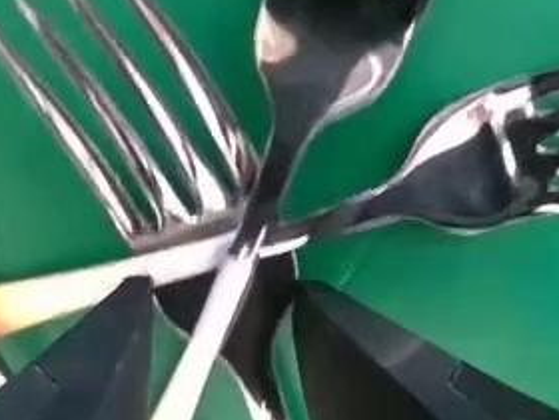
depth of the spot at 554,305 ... 9.8 cm
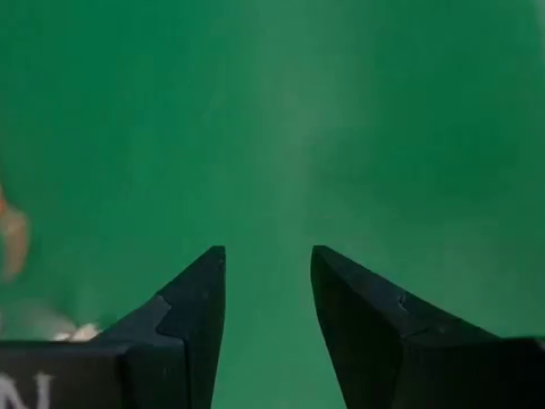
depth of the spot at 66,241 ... 28.3 cm
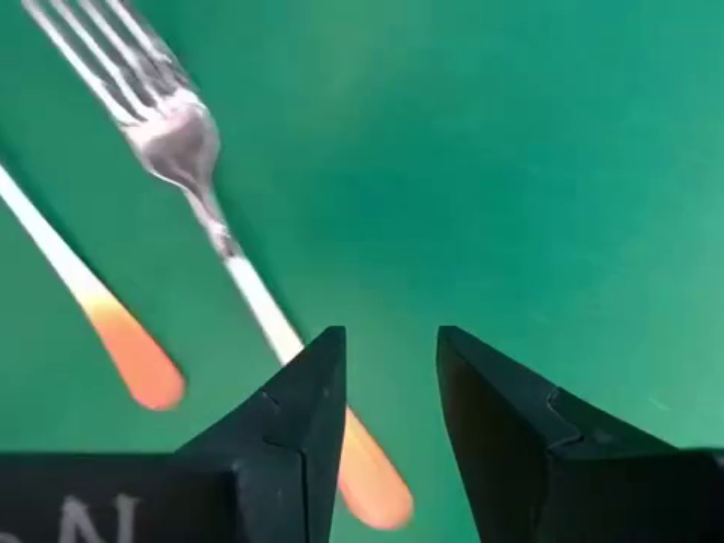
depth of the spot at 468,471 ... 8.9 cm
